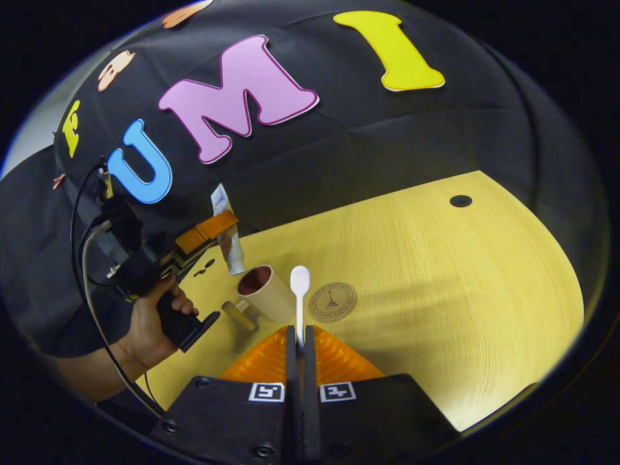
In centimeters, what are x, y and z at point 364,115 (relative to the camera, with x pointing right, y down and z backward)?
(13.2, -30.4, -39.6)

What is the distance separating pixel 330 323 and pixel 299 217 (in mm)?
424

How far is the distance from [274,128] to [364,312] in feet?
1.565

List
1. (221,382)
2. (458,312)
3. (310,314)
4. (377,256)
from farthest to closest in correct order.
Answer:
(377,256)
(310,314)
(458,312)
(221,382)

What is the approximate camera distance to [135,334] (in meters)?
0.137

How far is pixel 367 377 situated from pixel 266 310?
10.61 inches

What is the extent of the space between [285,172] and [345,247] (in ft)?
0.895

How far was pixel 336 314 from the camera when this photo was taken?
0.983ft

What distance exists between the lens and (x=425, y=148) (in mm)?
427

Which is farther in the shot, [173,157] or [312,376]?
[173,157]

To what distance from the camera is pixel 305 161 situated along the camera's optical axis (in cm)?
49.9

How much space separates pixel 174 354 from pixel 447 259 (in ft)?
2.106

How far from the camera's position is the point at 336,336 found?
262mm

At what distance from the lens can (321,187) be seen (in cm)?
55.8

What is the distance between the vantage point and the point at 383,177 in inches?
20.18

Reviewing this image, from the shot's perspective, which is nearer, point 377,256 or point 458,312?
point 458,312

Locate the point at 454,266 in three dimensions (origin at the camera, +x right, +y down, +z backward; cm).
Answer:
(22.6, 5.6, -25.9)

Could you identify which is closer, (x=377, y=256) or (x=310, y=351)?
(x=310, y=351)

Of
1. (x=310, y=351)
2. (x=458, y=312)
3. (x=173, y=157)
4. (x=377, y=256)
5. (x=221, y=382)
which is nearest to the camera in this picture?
(x=221, y=382)

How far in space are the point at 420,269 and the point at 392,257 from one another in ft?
0.214

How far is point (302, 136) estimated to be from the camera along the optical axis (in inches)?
17.69

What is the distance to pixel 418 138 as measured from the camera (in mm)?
412

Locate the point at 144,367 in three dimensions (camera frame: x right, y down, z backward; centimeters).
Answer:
(-18.5, 17.6, -12.8)
